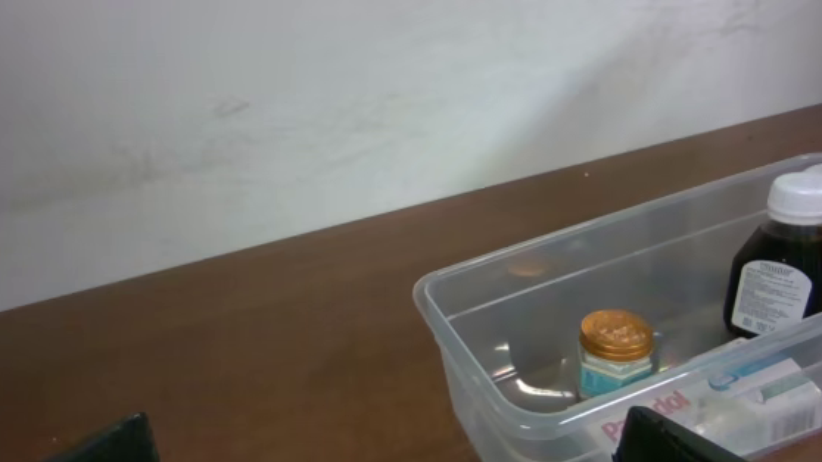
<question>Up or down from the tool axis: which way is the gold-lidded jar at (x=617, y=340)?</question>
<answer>down</answer>
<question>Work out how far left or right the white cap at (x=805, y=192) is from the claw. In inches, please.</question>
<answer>9.2 inches right</answer>
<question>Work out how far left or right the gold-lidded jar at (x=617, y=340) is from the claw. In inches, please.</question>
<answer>5.2 inches right</answer>
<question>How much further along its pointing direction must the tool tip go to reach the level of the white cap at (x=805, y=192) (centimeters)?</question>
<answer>18.7 centimeters</answer>
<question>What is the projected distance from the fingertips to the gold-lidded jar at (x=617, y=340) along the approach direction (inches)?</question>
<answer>6.3 inches</answer>
